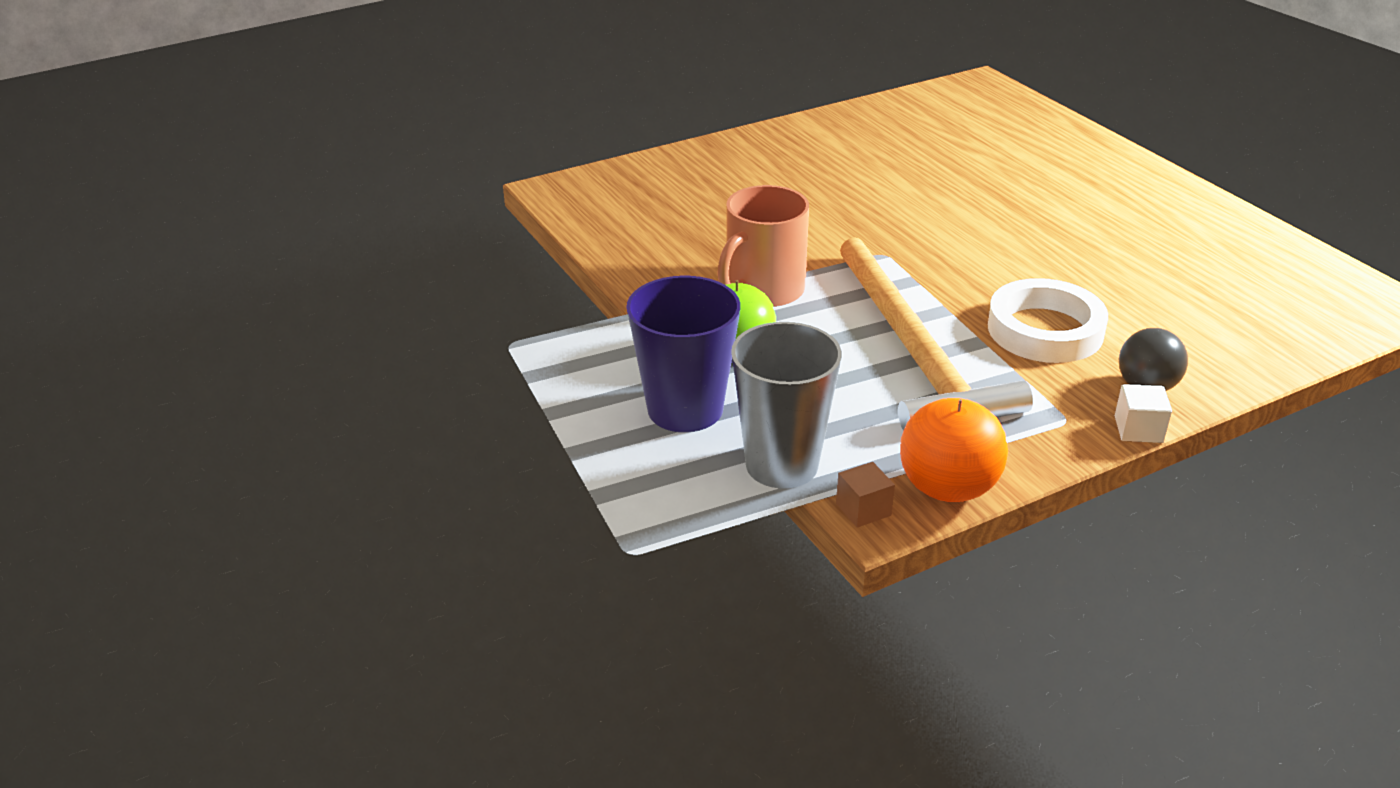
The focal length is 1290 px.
The camera depth at the mug seen at column 767, row 244 is 118.9 centimeters.
The camera depth at the cup seen at column 784, row 408 is 95.8 centimeters.
The camera depth at the hammer seen at column 927, row 346 is 113.0 centimeters.
The camera depth at the block seen at column 865, row 494 is 96.3 centimeters.
The camera depth at pixel column 601, row 557 is 196.7 centimeters.
The camera depth at pixel column 182, row 126 is 322.2 centimeters.
The camera depth at pixel column 189, row 447 is 218.9 centimeters.
